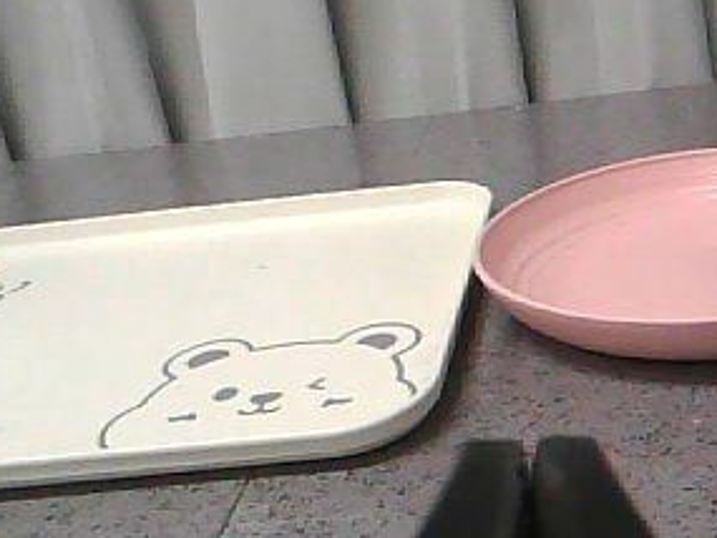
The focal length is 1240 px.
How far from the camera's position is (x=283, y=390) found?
476 mm

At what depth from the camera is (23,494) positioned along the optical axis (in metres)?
0.450

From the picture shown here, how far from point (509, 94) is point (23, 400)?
1.479 feet

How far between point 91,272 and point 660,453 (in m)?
0.349

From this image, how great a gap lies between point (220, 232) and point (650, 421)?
32.0cm

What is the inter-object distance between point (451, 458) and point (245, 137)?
1.739 feet

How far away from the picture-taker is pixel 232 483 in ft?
1.396

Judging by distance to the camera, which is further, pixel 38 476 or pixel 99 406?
pixel 99 406

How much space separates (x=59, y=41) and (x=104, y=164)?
98mm

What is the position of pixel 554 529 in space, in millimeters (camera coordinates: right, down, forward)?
(15, 20, 96)

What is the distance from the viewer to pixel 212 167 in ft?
2.738

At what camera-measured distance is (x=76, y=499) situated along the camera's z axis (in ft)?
1.438

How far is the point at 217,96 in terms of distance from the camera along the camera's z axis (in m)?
0.901

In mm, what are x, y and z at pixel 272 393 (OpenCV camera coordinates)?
(-31, 46, 476)

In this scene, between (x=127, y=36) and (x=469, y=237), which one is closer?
(x=469, y=237)

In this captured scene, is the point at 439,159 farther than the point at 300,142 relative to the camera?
No

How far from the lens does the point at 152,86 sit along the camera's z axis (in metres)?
0.909

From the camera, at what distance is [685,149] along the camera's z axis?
692 mm

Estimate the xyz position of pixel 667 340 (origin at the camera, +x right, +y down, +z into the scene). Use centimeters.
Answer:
(10.5, 2.5, 41.7)

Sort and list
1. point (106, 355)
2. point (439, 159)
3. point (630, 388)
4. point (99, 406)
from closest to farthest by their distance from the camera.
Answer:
point (630, 388) → point (99, 406) → point (106, 355) → point (439, 159)

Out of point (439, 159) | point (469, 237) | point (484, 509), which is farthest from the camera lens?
point (439, 159)

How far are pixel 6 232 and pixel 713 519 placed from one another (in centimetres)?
47.3

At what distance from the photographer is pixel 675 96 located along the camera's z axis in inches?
31.91
